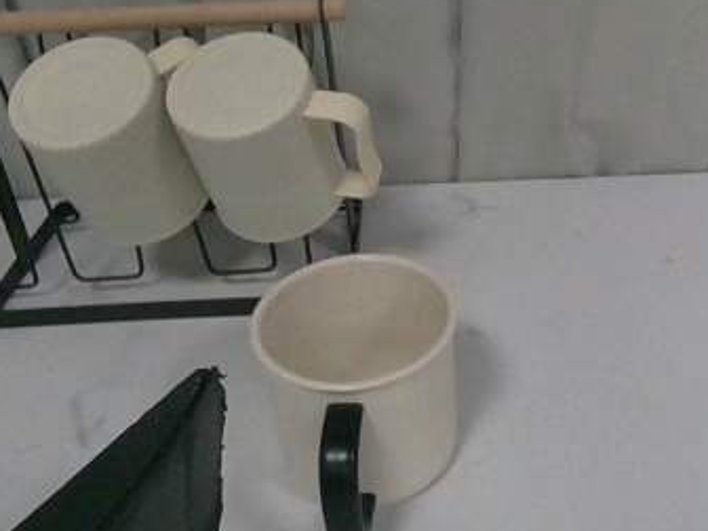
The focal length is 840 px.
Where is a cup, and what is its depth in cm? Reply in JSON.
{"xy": [352, 333], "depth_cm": 44.6}
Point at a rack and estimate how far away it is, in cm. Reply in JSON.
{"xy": [310, 17], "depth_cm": 47.8}
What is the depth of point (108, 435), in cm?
43.5
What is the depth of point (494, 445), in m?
0.423
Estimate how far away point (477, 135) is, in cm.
61.3
